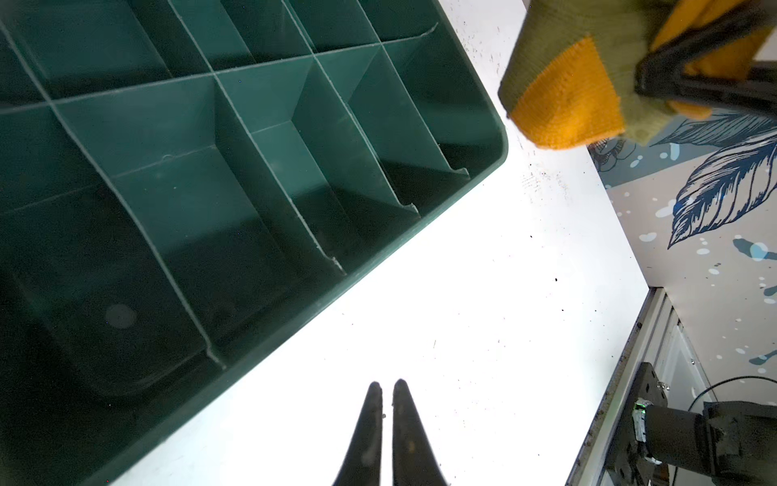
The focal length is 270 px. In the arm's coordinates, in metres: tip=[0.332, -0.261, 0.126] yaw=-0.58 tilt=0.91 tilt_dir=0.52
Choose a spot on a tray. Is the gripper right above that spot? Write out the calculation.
Tray: at (167, 189)
Going straight down, the gripper lands at: (299, 365)
Error right in the image ≈ -0.091 m
Error up in the image ≈ 0.101 m
Image right, in the arm's axes = (cos(yaw), sin(yaw)) = (cos(-0.58), sin(-0.58)) = (0.836, -0.548)
Image up, in the arm's axes = (-sin(yaw), cos(yaw)) = (0.548, 0.836)
Move = error right · image right + error up · image up = -0.091 · (0.836, -0.548) + 0.101 · (0.548, 0.836) = (-0.021, 0.134) m
Goal = tip + move = (0.332, -0.261) + (-0.021, 0.134) = (0.311, -0.127) m
Length of the move = √((-0.021)² + 0.134²) = 0.136 m
Lined up (within 0.02 m)? 0.136 ≥ 0.02, so no
